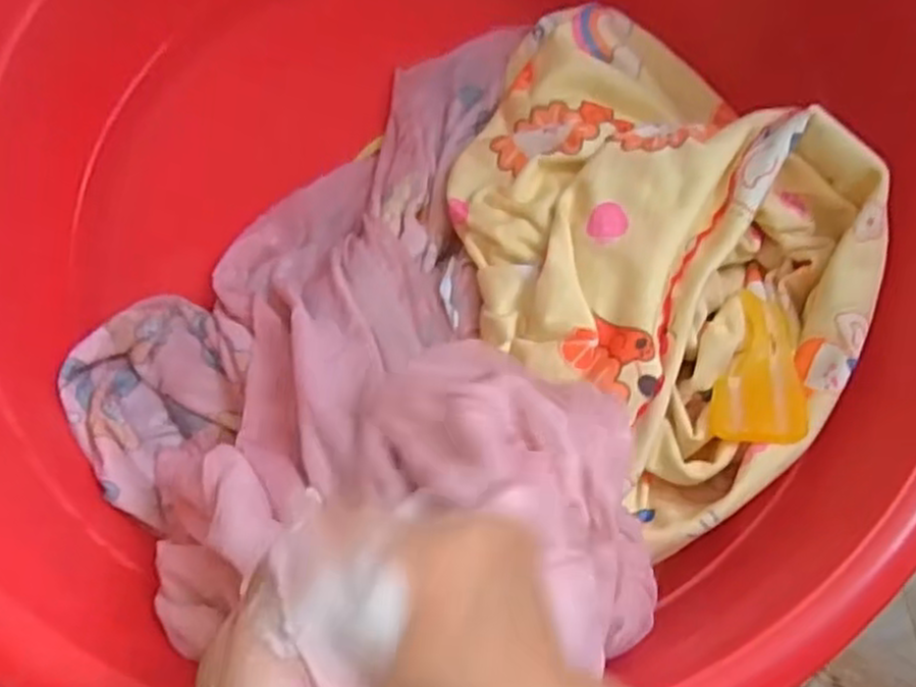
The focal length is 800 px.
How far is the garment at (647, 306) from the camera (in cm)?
54.0
